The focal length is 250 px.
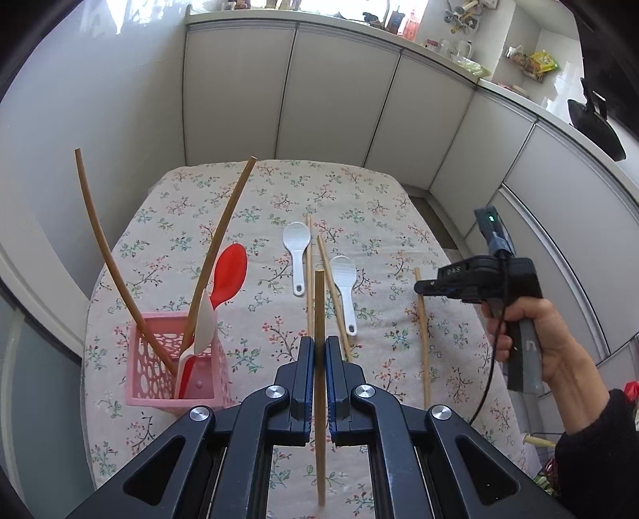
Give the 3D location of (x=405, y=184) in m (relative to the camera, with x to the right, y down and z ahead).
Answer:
(0.435, -0.493, 1.141)

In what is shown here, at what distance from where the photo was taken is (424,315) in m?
0.35

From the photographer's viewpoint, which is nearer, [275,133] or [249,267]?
[249,267]

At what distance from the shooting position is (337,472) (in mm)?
204

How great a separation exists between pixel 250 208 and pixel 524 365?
0.47 meters

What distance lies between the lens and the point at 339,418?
0.07m

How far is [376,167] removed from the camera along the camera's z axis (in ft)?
3.44

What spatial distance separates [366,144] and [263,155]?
443mm

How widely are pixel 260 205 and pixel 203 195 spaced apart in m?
0.12

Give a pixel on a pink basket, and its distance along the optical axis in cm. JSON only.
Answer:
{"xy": [159, 383], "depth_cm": 18.3}

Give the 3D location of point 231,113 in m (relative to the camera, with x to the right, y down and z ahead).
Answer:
(-0.349, -0.647, 0.750)

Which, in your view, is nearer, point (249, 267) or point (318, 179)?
point (249, 267)

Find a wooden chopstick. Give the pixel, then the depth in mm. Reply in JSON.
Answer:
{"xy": [320, 304], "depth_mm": 139}

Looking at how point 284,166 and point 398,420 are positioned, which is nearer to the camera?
point 398,420

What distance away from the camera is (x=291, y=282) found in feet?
1.13

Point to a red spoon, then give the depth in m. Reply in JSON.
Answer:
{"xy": [229, 279], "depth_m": 0.169}

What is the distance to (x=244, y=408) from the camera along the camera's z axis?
0.07 metres

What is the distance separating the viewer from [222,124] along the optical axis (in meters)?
0.78

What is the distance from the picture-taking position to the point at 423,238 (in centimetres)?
47.3

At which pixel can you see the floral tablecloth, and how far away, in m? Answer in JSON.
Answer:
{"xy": [259, 192], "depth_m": 0.454}

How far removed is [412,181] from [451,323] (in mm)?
997
